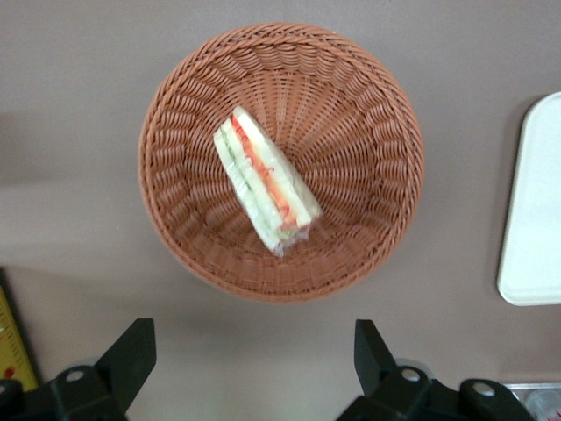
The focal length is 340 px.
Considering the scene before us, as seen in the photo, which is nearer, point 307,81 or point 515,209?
point 307,81

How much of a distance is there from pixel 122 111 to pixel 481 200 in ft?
1.429

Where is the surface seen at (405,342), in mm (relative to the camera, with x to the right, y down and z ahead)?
(175, 182, 485)

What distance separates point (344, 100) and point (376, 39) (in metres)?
0.069

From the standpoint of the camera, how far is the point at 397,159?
35.4cm

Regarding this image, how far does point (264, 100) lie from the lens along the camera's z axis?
36.1cm

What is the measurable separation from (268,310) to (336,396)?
0.188 metres

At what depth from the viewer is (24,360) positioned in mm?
492

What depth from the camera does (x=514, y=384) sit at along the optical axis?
19.91 inches

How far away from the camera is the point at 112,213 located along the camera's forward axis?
42.7 cm

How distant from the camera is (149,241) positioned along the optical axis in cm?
43.9

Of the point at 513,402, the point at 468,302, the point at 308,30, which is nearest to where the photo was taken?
the point at 513,402

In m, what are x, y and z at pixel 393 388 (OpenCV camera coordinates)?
(0.032, 0.050, 0.098)

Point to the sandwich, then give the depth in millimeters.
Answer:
[265,189], 305 millimeters

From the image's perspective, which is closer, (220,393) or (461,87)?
(461,87)

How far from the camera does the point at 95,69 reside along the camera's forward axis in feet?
1.211

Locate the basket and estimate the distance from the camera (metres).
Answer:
(368, 115), 0.360 metres

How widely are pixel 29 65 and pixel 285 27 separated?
0.287 m

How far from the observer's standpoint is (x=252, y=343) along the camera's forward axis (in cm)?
49.1
